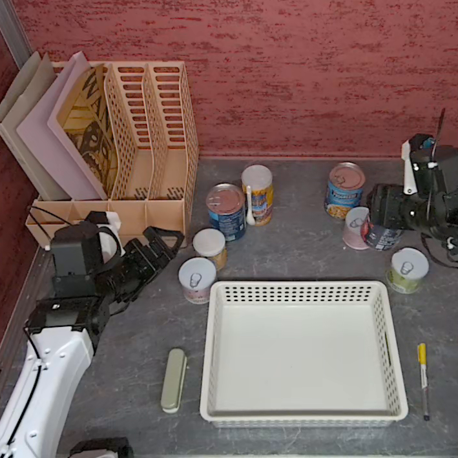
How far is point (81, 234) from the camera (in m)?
0.62
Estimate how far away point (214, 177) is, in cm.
120.1
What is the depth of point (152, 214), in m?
1.05
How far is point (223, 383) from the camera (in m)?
0.87
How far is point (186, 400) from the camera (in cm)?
84.6
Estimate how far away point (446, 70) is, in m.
1.06
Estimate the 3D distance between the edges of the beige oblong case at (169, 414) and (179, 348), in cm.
11.1
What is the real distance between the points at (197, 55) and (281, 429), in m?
0.77
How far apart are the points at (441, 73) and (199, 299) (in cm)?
73.4
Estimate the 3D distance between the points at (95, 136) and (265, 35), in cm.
43.0
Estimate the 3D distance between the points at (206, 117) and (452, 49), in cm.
59.2
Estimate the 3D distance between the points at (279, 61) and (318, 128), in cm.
22.7
